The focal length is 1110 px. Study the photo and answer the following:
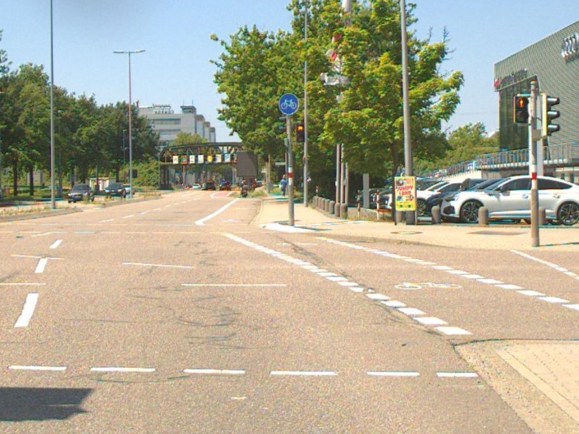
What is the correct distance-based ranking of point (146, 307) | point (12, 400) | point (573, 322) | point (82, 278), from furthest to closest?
point (82, 278), point (146, 307), point (573, 322), point (12, 400)

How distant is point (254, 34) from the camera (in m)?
65.3

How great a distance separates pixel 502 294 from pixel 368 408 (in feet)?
22.0

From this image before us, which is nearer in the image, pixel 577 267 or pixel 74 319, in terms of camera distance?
pixel 74 319

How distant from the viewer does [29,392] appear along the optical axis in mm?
7676

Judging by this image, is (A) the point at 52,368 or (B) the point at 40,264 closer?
(A) the point at 52,368

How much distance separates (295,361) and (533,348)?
215cm

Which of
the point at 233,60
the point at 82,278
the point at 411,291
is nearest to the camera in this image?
the point at 411,291

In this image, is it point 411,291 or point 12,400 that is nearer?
point 12,400

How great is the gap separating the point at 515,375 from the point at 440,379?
0.62 meters

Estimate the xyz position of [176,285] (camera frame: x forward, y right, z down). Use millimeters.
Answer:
(14856, -1509, 871)

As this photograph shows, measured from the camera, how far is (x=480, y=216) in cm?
2889

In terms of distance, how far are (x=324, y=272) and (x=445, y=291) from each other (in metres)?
2.91

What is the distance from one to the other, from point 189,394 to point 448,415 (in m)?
1.77

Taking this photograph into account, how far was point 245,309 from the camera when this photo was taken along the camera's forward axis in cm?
1226

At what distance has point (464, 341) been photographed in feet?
32.6

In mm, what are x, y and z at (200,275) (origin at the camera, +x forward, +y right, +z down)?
(16354, -1300, 811)

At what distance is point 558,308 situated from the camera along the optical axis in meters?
12.3

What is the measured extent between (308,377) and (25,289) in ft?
22.7

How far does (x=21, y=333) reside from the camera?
1038 cm

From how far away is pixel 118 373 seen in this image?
842 cm

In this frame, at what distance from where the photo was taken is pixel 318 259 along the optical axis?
19.3 m

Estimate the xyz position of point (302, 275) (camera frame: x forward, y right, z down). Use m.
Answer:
(16.04, 0.19, 0.81)
